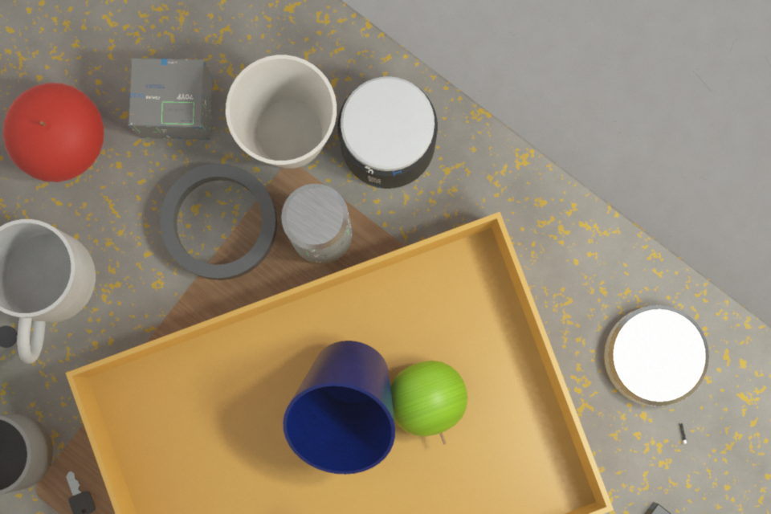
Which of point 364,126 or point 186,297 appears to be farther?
point 186,297

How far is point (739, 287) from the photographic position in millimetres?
2077

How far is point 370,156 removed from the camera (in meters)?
1.350

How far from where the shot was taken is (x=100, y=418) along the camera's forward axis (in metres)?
1.423

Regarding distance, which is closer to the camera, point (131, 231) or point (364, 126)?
point (364, 126)

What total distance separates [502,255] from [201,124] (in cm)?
28.2

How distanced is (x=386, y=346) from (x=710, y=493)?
0.304 m

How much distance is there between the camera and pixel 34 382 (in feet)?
4.721

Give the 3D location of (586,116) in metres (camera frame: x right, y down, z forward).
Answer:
(0.253, -0.177, 2.097)

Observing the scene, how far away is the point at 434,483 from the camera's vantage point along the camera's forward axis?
1427 mm

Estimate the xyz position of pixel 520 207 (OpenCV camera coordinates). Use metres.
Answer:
(0.118, -0.043, 1.451)

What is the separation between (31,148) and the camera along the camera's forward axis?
138.4cm

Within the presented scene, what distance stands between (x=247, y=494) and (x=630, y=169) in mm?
848

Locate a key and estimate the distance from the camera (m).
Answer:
(79,497), 1.426 m

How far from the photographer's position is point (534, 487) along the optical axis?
56.16 inches

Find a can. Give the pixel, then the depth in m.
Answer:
(317, 223), 1.315 m

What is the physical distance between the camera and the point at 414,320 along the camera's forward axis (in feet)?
4.723

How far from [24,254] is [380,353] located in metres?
0.320
